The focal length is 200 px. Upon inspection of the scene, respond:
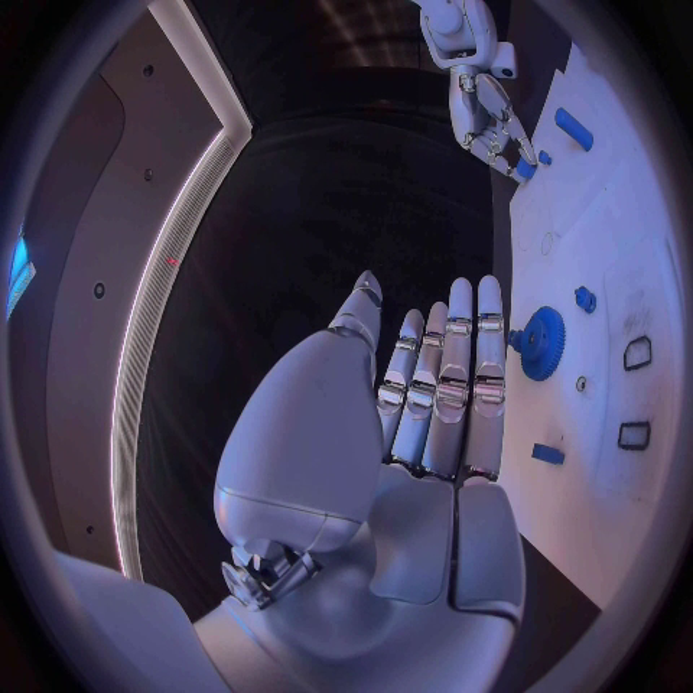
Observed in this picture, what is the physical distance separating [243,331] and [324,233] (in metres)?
0.44

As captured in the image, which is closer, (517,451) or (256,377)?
(517,451)

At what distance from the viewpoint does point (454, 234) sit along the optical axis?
0.61 meters

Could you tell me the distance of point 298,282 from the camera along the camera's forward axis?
0.69 meters

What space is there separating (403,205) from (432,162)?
0.26 metres

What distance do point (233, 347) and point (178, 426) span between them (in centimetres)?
50.9

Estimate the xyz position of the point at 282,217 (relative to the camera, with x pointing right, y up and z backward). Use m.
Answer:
(-0.291, 0.454, -0.755)

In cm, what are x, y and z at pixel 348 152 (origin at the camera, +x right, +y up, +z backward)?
(-0.5, 72.0, -73.6)

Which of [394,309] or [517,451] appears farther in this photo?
[394,309]

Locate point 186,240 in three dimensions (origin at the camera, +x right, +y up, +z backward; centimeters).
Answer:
(-105.5, 56.2, -94.6)

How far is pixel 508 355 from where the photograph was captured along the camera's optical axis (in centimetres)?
21.2

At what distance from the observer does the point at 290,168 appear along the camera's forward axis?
79.3 cm

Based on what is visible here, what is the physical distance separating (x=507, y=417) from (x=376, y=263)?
554 millimetres

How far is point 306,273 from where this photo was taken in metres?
0.69

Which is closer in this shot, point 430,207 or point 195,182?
point 430,207

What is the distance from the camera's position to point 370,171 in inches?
27.61

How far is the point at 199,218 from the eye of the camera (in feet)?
3.20

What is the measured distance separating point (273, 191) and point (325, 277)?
1.661 feet

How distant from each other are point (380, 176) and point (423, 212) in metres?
0.22

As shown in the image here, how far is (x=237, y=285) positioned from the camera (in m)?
0.76

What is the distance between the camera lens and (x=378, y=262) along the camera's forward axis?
642 mm

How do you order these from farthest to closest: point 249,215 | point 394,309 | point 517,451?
point 249,215 > point 394,309 > point 517,451

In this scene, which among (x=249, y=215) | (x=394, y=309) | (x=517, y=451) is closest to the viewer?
(x=517, y=451)
